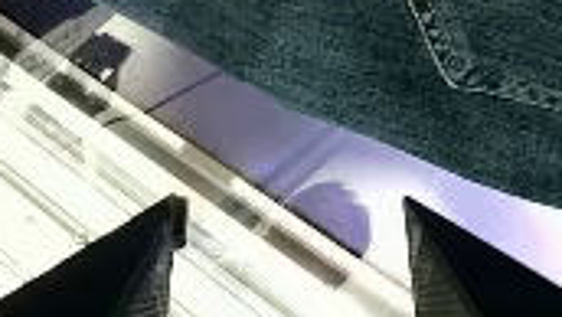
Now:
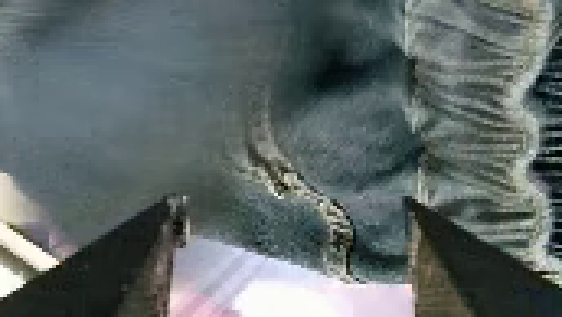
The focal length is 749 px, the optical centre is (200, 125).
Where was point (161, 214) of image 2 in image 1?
on the gripper
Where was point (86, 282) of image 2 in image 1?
on the gripper
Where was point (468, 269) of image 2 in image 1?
on the gripper
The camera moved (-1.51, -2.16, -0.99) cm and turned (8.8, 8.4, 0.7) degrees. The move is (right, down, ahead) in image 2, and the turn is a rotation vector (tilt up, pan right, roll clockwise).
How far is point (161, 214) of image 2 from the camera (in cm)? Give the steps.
Same point in image 1: it moves with the camera, so can't triangulate
Estimated depth ≈ 15.6 cm
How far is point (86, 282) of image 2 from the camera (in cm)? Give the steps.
Same point in image 1: it moves with the camera, so can't triangulate
Estimated depth ≈ 12.3 cm
